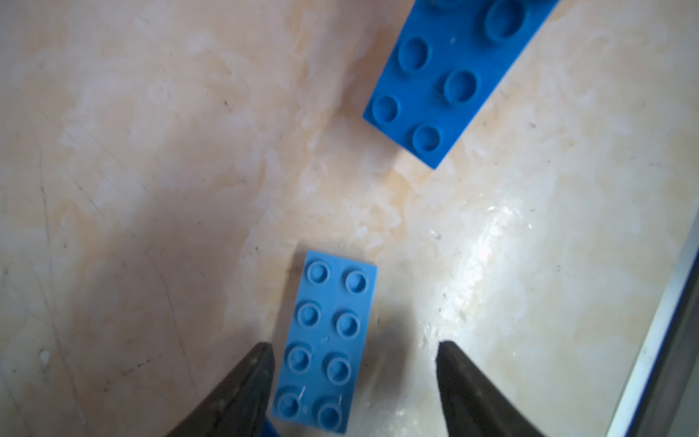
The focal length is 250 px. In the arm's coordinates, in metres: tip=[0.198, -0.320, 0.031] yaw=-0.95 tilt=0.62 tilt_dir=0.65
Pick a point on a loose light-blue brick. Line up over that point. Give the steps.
Loose light-blue brick: pixel (326, 341)
Going straight down, the gripper lands at: (353, 352)
Gap right in the picture ≈ -0.011 m
Gap up in the picture ≈ 0.004 m
Picture right, in the arm's axes = (cos(yaw), sin(yaw)) = (cos(-0.95), sin(-0.95)) = (0.582, -0.813)
Picture up, in the arm's axes = (-sin(yaw), cos(yaw)) = (0.813, 0.582)
Move = gap right × picture right + gap up × picture up = -0.011 × (0.582, -0.813) + 0.004 × (0.813, 0.582) = (-0.003, 0.011) m
Target = tip + move = (0.198, -0.320) + (-0.003, 0.011) = (0.195, -0.309) m
Length of the move = √((-0.003)² + 0.011²) = 0.011 m
Lined up before the move (within 0.02 m)? 0.011 < 0.02, so yes
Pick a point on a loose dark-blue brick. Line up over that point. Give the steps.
Loose dark-blue brick: pixel (450, 75)
Going straight down, the gripper lands at: (353, 352)
Gap right in the picture ≈ 0.030 m
Gap up in the picture ≈ 0.084 m
Picture right, in the arm's axes = (cos(yaw), sin(yaw)) = (cos(-0.95), sin(-0.95)) = (0.582, -0.813)
Picture up, in the arm's axes = (-sin(yaw), cos(yaw)) = (0.813, 0.582)
Move = gap right × picture right + gap up × picture up = 0.030 × (0.582, -0.813) + 0.084 × (0.813, 0.582) = (0.086, 0.024) m
Target = tip + move = (0.198, -0.320) + (0.086, 0.024) = (0.284, -0.296) m
Length of the move = √(0.086² + 0.024²) = 0.089 m
Lined up before the move (within 0.02 m)? 0.089 ≥ 0.02, so no
